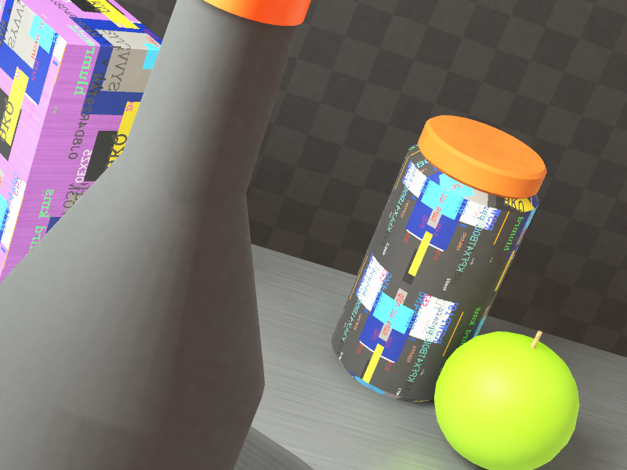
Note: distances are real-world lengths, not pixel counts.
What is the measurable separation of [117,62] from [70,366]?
13.68 inches

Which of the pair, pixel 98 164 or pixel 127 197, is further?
pixel 98 164

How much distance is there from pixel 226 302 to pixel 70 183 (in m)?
0.36

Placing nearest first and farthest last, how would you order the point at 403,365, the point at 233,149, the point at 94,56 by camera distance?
the point at 233,149, the point at 94,56, the point at 403,365

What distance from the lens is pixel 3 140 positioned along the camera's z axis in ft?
2.16

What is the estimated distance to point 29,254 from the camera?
13.15 inches

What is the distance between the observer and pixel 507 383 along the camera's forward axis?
2.217 feet

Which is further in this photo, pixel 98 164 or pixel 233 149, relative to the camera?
pixel 98 164

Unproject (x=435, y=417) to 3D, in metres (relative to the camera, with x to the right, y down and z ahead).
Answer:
(0.069, 0.103, 0.743)

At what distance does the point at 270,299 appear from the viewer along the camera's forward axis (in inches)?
31.45

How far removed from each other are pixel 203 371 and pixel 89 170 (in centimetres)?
36.1

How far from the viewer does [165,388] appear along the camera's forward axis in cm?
31.4

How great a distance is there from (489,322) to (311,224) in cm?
14.3

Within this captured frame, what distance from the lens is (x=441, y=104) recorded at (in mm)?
885

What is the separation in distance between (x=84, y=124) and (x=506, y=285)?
402 mm

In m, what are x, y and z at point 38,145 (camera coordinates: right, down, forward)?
(-0.133, -0.043, 0.635)

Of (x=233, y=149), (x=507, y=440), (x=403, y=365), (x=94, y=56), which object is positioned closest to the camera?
(x=233, y=149)

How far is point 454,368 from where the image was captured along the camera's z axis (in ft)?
2.28

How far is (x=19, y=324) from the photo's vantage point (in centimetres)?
31.9

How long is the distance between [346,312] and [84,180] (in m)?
0.18

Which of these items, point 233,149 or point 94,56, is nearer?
point 233,149

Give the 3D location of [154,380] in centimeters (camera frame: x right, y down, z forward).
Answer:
(-3.8, 3.5, 31.3)

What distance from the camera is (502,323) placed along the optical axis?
2.894 ft
